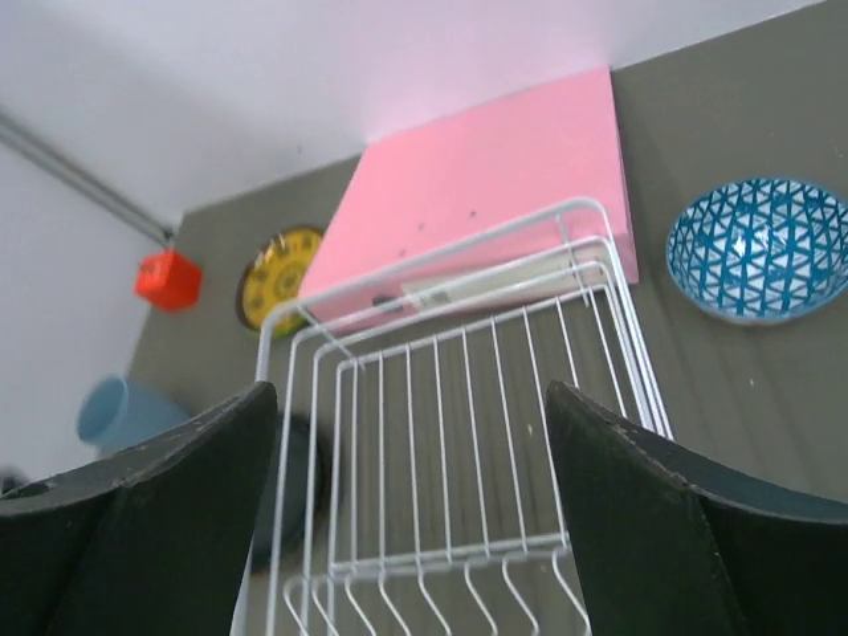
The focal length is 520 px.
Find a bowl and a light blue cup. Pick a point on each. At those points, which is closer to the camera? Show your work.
Bowl: at (758, 248), depth: about 39.5 cm
Light blue cup: at (122, 414), depth: about 53.3 cm
Depths: 39.5 < 53.3
Closer to the camera: bowl
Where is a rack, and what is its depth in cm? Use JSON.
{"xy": [440, 537], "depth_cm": 42.8}
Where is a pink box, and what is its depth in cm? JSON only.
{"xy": [460, 175], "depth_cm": 53.9}
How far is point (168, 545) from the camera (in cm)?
8.4
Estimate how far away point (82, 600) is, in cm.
6.3
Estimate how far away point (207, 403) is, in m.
0.629
